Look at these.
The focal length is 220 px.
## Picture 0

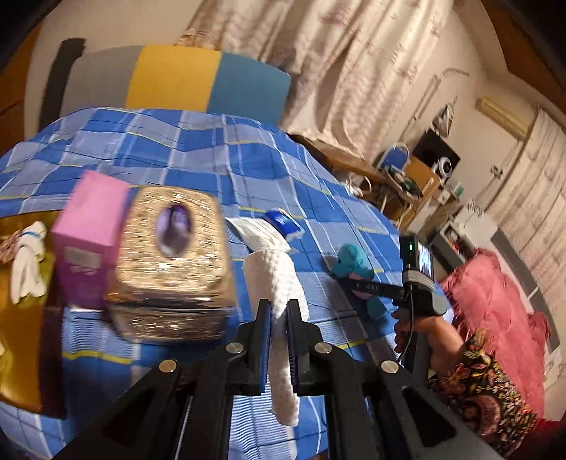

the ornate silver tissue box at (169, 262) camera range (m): 0.170
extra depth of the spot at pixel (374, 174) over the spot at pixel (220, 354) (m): 1.088
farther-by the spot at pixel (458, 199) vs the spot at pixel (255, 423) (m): 1.885
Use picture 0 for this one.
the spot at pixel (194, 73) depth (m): 0.663
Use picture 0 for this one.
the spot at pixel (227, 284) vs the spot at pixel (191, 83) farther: spot at pixel (191, 83)
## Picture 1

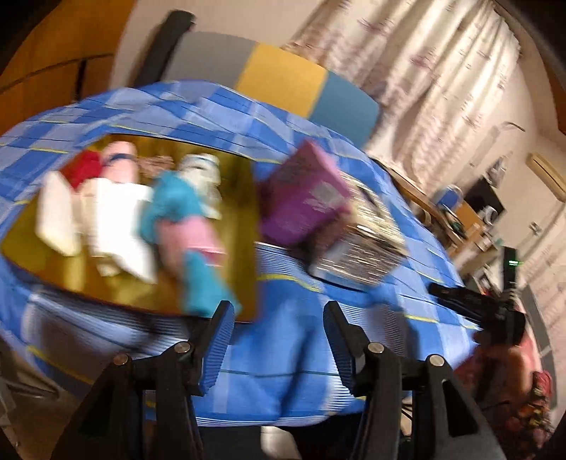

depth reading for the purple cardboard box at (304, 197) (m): 0.236
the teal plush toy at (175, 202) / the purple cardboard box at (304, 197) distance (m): 0.135
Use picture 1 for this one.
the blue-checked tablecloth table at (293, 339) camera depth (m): 0.207
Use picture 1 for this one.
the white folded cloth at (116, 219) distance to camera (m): 0.161
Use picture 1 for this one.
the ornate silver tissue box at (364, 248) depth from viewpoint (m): 0.244
